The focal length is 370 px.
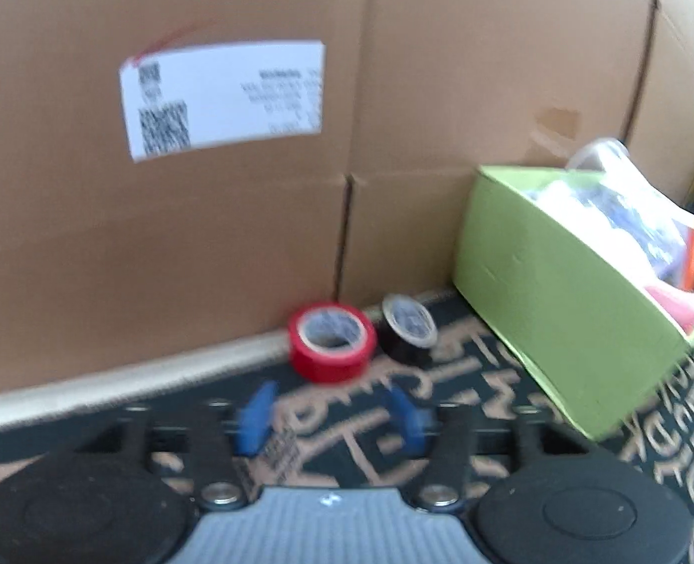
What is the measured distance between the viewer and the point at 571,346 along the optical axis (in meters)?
0.17

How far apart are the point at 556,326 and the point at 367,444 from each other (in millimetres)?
121

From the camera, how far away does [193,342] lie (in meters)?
0.19

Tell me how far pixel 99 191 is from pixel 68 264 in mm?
38

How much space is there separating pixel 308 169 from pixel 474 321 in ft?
0.50

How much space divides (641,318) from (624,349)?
2.0 centimetres

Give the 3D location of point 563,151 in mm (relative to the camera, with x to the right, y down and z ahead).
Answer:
(176, -106, 251)

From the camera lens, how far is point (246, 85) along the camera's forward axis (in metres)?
0.13

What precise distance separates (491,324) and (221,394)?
0.571 ft

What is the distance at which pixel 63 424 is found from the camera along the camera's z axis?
13.8 cm

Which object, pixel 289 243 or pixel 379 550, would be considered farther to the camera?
pixel 289 243

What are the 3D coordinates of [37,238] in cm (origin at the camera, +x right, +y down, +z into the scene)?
(-13.0, -2.0, 11.6)

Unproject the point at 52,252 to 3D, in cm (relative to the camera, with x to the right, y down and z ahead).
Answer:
(-12.7, -1.4, 12.3)

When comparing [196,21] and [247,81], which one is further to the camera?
[247,81]

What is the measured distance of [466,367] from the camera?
0.680 ft

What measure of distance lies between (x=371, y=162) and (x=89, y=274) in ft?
0.47

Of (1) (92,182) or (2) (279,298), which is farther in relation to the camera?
(2) (279,298)

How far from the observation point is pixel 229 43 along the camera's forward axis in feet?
0.37

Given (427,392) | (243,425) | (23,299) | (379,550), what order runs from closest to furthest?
(379,550), (243,425), (23,299), (427,392)

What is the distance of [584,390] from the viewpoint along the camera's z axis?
0.552 feet

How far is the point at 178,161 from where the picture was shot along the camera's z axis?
0.437 ft

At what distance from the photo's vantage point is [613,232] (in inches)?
7.87

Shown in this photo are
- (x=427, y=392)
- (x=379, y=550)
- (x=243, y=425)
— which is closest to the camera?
(x=379, y=550)
